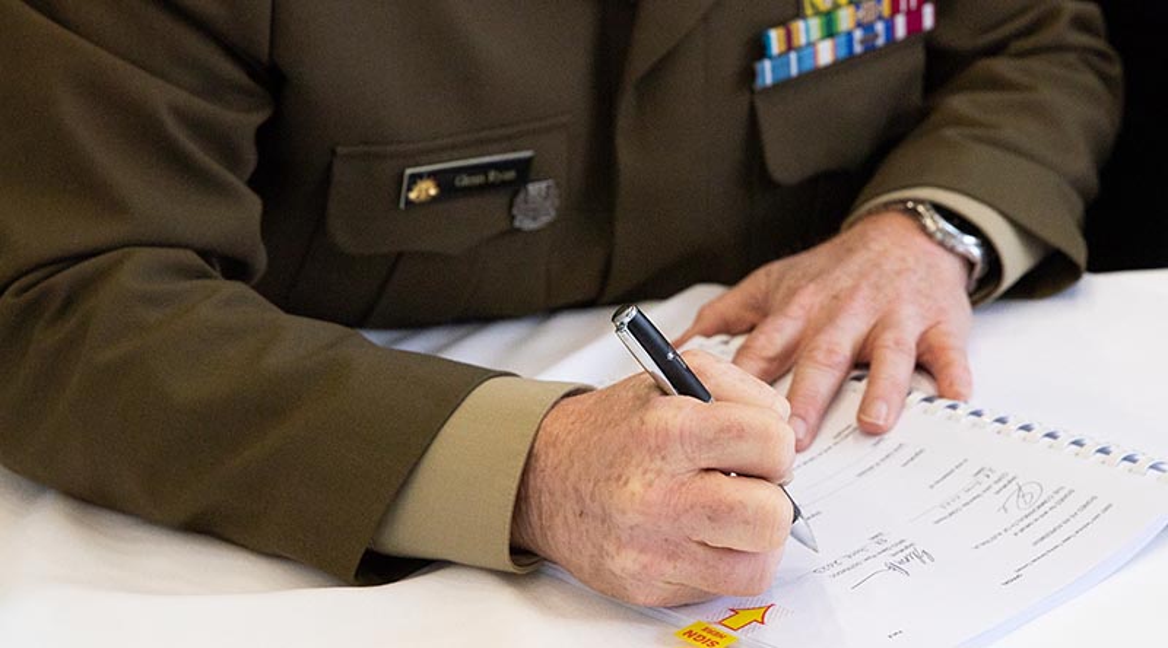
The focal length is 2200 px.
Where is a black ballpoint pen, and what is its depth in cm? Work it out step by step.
Pixel: (682, 381)
Opposite edges: (618, 308), (816, 550)
Size in pixels = √((816 - 618)² + (550 - 308)²) = 313 px
True size ≈ 12.8 cm
Distance from the camera = focal length · true size / size in pixels = 2200 · 12.8 / 313 = 90.0 cm
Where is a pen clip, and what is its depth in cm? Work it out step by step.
Pixel: (644, 358)
Opposite edges: (616, 323), (673, 394)
Size in pixels = √((673 - 616)² + (394 - 323)²) = 91 px
True size ≈ 3.7 cm
Distance from the camera = focal length · true size / size in pixels = 2200 · 3.7 / 91 = 89.5 cm
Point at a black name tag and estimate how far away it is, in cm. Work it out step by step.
Pixel: (465, 177)
Opposite edges: (402, 190), (533, 159)
Size in pixels = √((533 - 402)² + (190 - 159)²) = 135 px
True size ≈ 7.1 cm
Distance from the camera = focal length · true size / size in pixels = 2200 · 7.1 / 135 = 115.7 cm
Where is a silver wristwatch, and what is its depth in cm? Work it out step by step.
Pixel: (945, 235)
Opposite edges: (897, 200), (987, 269)
Size in pixels = √((987 - 897)² + (269 - 200)²) = 113 px
True size ≈ 6.2 cm
Distance from the camera = focal length · true size / size in pixels = 2200 · 6.2 / 113 = 120.7 cm
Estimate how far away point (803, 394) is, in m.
1.064
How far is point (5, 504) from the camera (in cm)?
100.6
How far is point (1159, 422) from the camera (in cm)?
103.9
